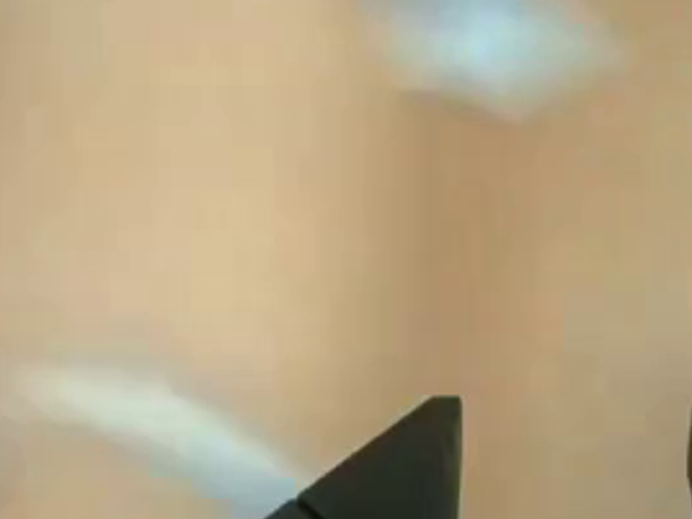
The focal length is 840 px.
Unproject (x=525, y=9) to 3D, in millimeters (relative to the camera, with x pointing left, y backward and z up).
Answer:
(-46, -211, 64)

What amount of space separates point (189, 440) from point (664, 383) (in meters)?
0.112

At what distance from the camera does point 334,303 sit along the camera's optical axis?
20.0 centimetres

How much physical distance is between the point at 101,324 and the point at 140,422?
0.024m

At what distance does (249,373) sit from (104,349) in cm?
3.2

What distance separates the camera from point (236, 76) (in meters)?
0.211

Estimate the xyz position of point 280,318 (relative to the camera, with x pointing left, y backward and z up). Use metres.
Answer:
(0.014, -0.200, -0.014)

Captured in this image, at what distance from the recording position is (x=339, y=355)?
0.649ft

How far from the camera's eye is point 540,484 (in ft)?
0.628

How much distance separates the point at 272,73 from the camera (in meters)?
0.211

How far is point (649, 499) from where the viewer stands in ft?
0.623

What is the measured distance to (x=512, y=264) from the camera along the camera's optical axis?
0.201m

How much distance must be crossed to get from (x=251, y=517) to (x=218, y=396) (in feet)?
0.092

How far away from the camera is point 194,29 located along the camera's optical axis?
213 millimetres

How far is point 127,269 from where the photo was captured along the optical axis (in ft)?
0.664

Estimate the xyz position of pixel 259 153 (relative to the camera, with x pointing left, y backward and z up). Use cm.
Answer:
(1.9, -20.7, 2.5)

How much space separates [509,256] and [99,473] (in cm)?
10.4

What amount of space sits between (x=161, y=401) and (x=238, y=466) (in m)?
0.022
